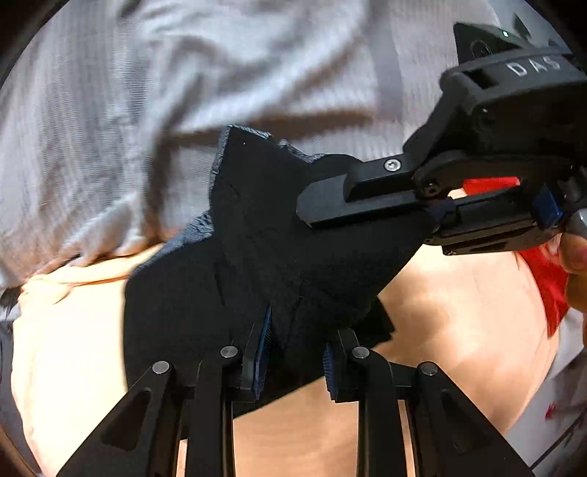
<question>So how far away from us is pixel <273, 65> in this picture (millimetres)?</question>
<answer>roughly 179 mm</answer>
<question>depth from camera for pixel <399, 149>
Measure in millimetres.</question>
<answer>roughly 297 mm</answer>
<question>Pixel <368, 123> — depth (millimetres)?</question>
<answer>roughly 260 mm</answer>
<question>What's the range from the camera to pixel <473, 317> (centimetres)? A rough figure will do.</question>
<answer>roughly 25 cm</answer>
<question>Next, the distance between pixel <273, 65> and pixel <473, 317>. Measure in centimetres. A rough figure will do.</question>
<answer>roughly 42 cm</answer>
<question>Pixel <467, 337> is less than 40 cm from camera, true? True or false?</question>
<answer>true</answer>
